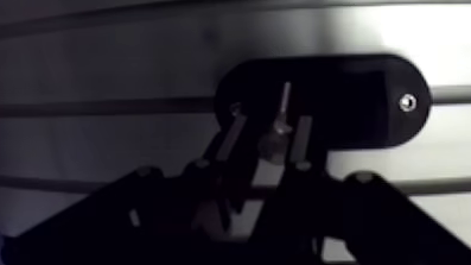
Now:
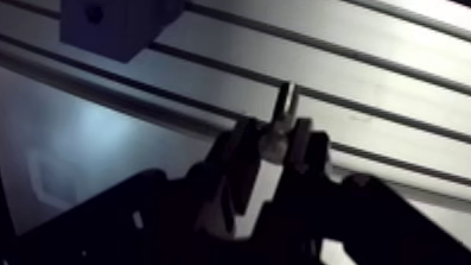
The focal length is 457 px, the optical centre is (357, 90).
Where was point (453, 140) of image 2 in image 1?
out of view
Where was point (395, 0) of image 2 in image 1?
hidden
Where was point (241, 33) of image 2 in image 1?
hidden
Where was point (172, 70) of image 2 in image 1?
out of view
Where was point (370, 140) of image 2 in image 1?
out of view
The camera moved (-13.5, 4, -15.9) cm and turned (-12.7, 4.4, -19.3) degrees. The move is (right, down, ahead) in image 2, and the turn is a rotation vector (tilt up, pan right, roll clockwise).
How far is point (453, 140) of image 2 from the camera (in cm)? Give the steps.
Match in image 1: out of view, so can't triangulate
Depth by eye ≈ 44.7 cm
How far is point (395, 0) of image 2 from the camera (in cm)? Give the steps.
Match in image 1: hidden, so can't triangulate
Depth by eye ≈ 38.7 cm
